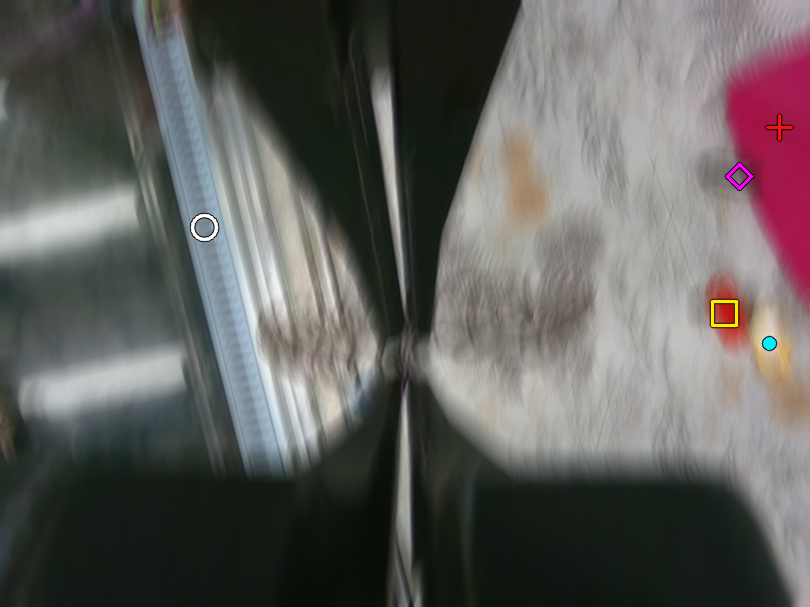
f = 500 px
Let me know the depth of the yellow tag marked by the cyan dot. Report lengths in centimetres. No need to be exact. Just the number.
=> 41
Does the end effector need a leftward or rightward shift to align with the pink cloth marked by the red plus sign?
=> right
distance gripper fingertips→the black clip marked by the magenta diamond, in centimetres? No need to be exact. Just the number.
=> 38
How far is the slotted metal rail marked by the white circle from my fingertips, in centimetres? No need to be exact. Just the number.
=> 39
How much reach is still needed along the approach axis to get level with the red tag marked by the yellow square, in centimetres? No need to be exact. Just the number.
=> 18
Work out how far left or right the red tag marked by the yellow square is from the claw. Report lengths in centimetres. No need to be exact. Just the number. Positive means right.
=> 26
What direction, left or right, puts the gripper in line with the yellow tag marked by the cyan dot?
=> right
